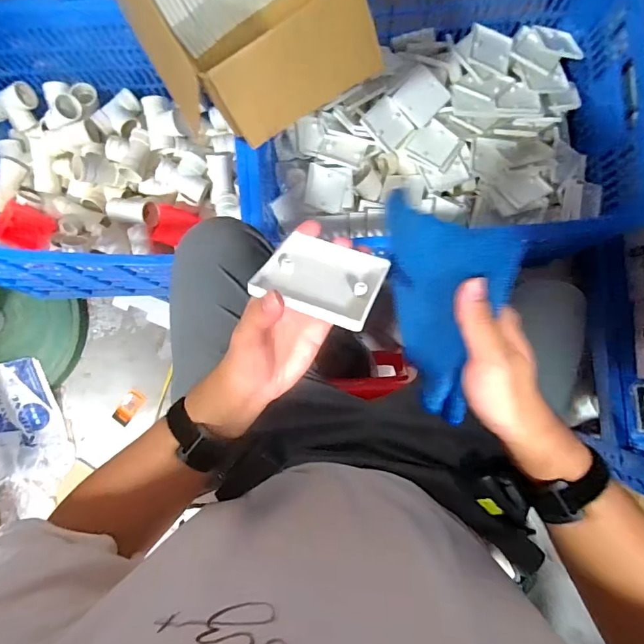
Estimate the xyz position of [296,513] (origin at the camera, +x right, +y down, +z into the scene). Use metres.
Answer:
(-0.022, 0.163, 0.358)

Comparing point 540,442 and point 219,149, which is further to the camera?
point 219,149

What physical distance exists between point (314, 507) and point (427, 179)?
710 mm

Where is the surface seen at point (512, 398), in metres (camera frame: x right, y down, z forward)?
(0.126, 0.051, 0.285)

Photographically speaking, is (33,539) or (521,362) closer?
(521,362)

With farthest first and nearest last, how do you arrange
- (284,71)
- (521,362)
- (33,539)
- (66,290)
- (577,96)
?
(66,290)
(577,96)
(284,71)
(33,539)
(521,362)

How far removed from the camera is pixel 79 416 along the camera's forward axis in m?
1.15

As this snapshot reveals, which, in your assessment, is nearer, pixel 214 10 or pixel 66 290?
pixel 214 10

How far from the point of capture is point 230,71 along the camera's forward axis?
575 millimetres

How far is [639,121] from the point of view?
73.0 centimetres

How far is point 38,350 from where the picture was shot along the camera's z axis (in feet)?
3.72

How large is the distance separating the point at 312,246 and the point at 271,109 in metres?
0.37

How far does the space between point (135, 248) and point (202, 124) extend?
339 millimetres

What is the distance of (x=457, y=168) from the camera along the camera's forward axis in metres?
0.87

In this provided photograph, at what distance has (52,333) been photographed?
1136mm

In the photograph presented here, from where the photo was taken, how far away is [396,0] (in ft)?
2.81

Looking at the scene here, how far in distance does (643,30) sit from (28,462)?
1593 mm

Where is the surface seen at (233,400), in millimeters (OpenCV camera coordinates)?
(-75, 67, 359)

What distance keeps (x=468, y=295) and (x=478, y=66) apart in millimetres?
760

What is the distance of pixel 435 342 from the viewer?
334 mm

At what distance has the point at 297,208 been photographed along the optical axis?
0.88m

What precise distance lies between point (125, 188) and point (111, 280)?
0.22 meters

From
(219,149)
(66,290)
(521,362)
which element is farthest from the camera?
(66,290)
